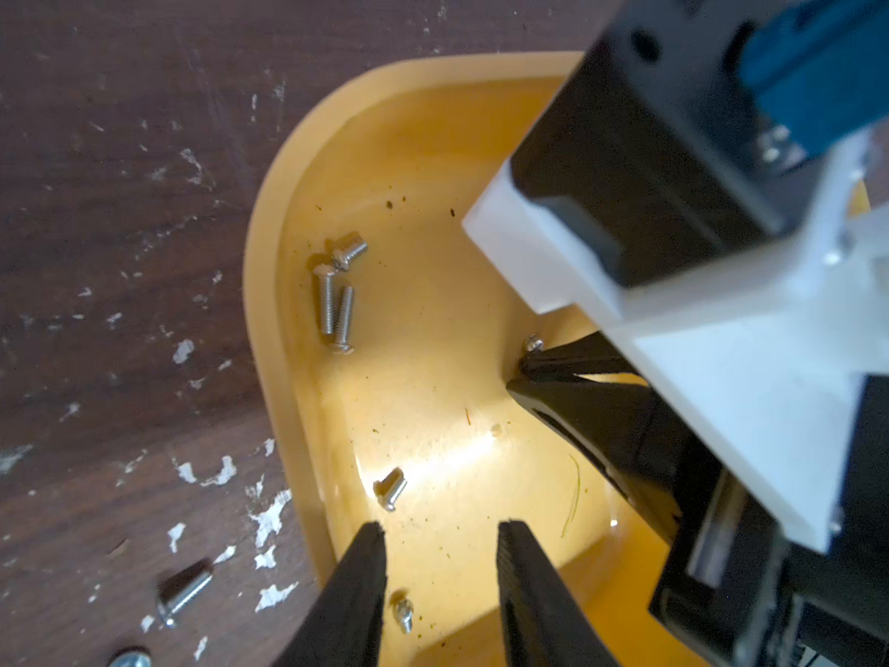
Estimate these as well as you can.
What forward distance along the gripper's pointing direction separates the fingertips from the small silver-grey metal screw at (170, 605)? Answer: 12 mm
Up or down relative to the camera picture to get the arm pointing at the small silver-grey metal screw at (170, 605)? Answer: down
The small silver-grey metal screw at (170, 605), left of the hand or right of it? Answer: left
